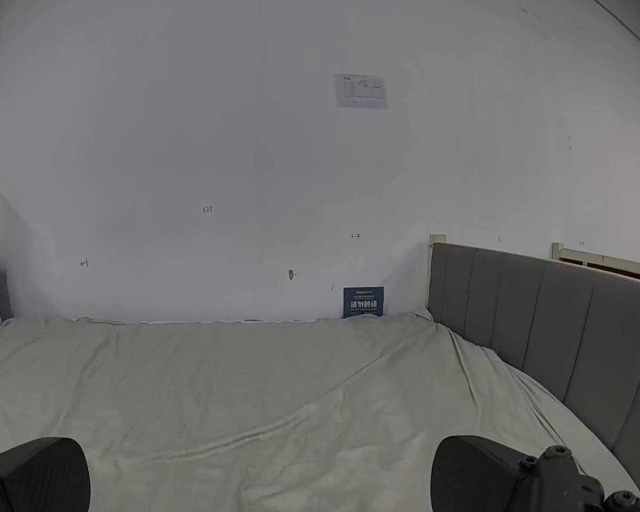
(1) How far away does pixel 411,488 sit from the point where this was shot? Give it in cm. Format: JSON
Solution: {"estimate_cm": 35.1}
(2) How far away does pixel 43,229 sit from the point where this was shot? Give it in cm. Format: JSON
Solution: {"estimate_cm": 108.4}
(3) How far away does pixel 258,339 sit from the point where this was shot? Give it in cm. Format: JSON
Solution: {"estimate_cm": 95.9}
